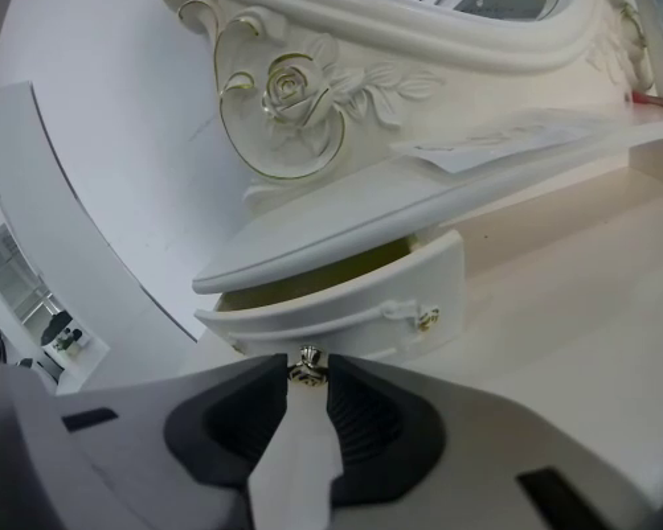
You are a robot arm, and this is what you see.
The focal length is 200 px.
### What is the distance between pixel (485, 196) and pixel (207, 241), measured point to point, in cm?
about 43.9cm

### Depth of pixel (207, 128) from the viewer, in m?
about 0.234m

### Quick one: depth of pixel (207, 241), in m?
about 0.368m

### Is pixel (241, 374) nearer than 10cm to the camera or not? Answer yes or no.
yes

